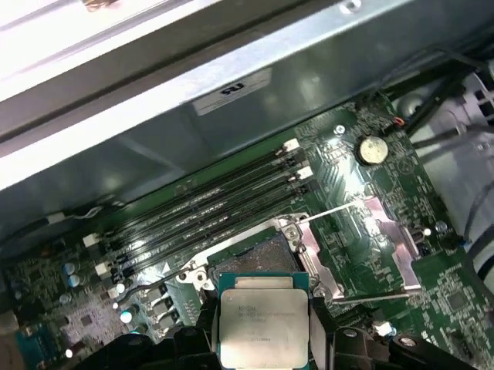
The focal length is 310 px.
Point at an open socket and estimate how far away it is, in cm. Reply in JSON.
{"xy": [258, 258], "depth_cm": 21.4}
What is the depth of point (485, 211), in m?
0.233
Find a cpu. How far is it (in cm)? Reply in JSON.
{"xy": [264, 316], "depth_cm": 14.8}
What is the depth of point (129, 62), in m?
0.069
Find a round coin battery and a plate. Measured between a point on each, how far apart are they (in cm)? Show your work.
Round coin battery: at (372, 147), depth ≈ 21.6 cm
Plate: at (386, 232), depth ≈ 17.4 cm
Difference across the image ≈ 5.5 cm
Depth difference = 21.6 - 17.4 = 4.2 cm
Straight-line distance = √(difference across the image² + depth difference²) = √(5.5² + 4.2²) = 6.9 cm
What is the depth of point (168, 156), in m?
0.153
